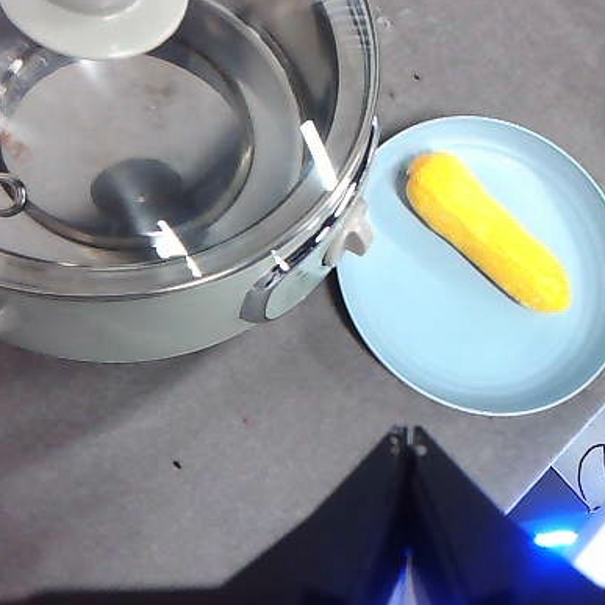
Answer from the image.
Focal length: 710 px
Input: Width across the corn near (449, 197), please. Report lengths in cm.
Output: About 3.8 centimetres.
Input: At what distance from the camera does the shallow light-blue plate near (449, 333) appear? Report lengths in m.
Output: About 0.449 metres.
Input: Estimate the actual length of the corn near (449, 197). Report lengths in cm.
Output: About 13.4 centimetres.
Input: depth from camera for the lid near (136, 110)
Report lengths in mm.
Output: About 369 millimetres.
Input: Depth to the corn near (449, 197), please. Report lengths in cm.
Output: About 44.2 centimetres.
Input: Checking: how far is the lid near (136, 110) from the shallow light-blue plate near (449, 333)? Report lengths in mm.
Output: About 220 millimetres.
